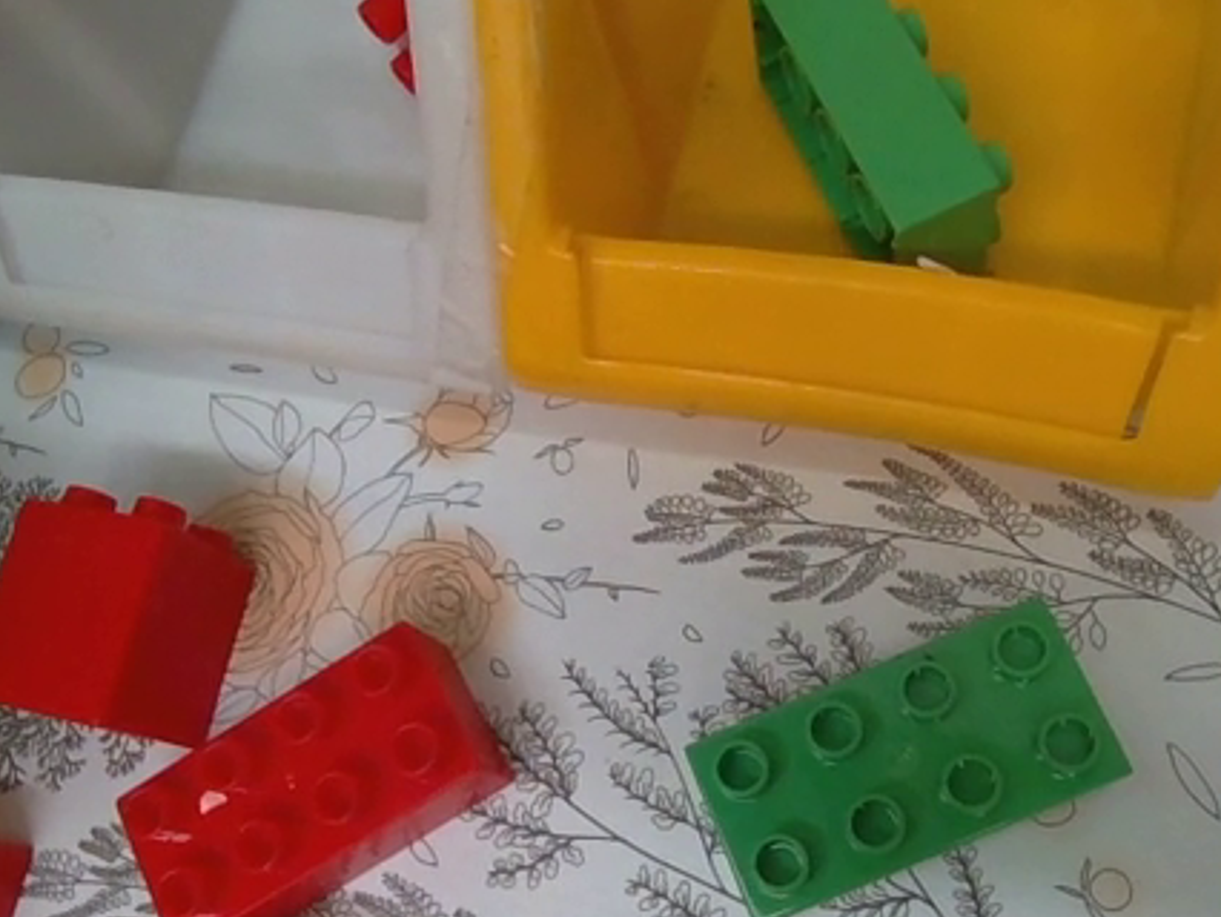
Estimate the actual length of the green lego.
around 2.5 inches
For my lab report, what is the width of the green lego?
around 1.2 inches
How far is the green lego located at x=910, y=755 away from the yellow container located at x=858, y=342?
around 2.6 inches
